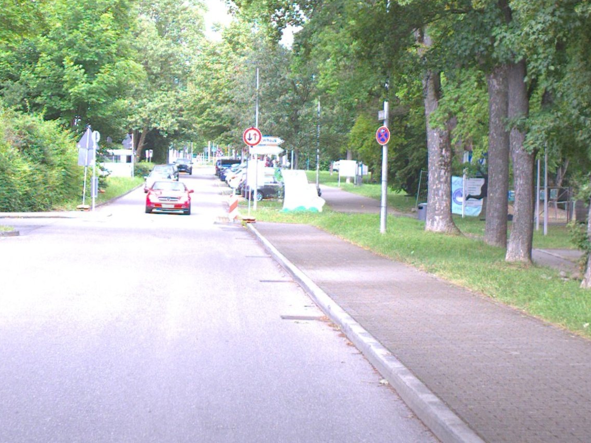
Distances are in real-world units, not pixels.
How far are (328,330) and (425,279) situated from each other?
718 cm

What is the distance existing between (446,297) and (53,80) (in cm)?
5769

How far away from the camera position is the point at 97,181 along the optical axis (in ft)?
228

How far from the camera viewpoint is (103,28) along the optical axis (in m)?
77.6

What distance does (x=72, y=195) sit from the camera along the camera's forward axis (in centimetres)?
6300

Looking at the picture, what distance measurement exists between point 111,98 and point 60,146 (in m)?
16.3

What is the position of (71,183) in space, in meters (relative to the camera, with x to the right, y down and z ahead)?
(-7.96, -1.33, 62.82)

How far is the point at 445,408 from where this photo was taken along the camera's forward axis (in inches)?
439

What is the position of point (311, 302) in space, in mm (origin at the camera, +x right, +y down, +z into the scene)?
(198, 989, 21865)

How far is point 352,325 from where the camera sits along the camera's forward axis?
60.4ft

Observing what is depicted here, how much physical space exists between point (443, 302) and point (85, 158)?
46064mm

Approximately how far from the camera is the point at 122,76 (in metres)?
76.6

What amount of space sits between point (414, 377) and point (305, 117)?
59.4 m

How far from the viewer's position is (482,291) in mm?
22249

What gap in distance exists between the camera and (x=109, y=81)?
77.6 meters

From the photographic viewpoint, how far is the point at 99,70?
76561 millimetres

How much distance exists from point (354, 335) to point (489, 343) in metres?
2.22

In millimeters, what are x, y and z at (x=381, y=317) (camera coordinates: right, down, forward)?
(881, 979, 18191)
